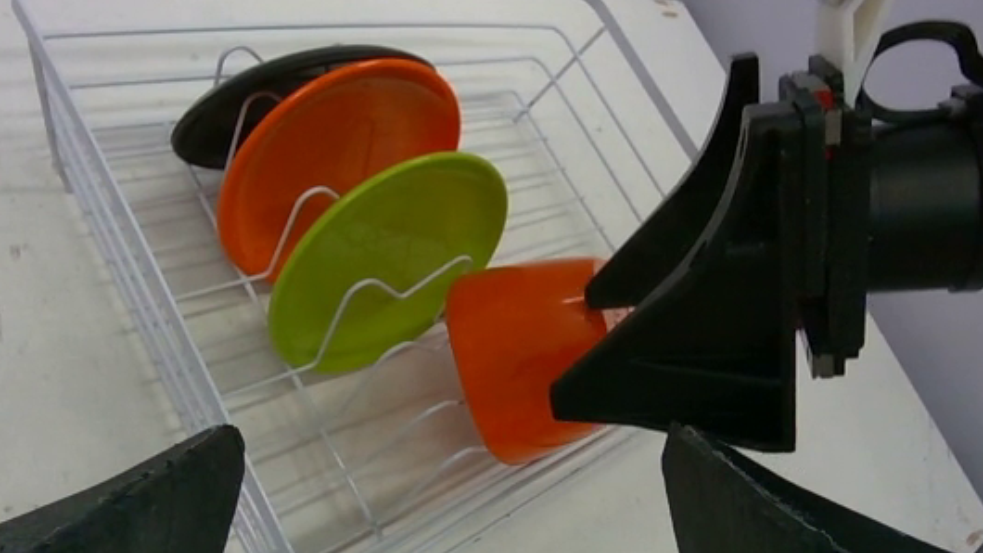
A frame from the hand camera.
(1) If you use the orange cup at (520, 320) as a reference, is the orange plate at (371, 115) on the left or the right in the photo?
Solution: left
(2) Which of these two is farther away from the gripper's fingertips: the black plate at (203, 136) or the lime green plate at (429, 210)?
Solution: black plate
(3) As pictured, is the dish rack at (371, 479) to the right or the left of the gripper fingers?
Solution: left
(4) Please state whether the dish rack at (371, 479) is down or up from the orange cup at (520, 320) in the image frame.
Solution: down
